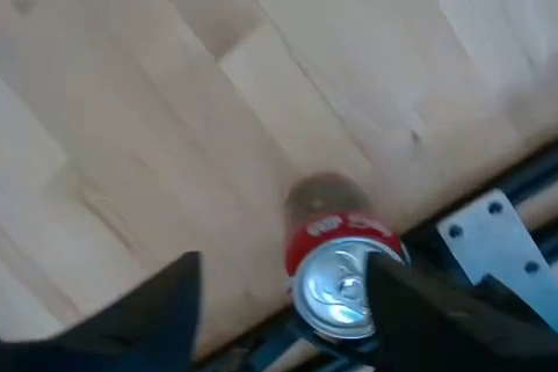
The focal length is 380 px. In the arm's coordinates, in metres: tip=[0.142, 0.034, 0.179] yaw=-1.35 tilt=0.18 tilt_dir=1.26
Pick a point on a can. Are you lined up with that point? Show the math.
Can: pixel (335, 232)
Where the gripper would land: (303, 168)
Gap right in the image ~ 0.019 m
Gap up in the image ~ -0.011 m
Image right, in the arm's axes = (cos(yaw), sin(yaw)) = (cos(-1.35), sin(-1.35)) = (0.219, -0.976)
Image up, in the arm's axes = (-sin(yaw), cos(yaw)) = (0.976, 0.219)
Move = gap right * image right + gap up * image up = 0.019 * (0.219, -0.976) + (-0.011) * (0.976, 0.219) = (-0.007, -0.021) m
Target = tip + move = (0.142, 0.034) + (-0.007, -0.021) = (0.135, 0.013) m
Distance to move = sqrt((-0.007)**2 + (-0.021)**2) = 0.022 m
Lined up (within 0.02 m)? 0.022 >= 0.02, so no
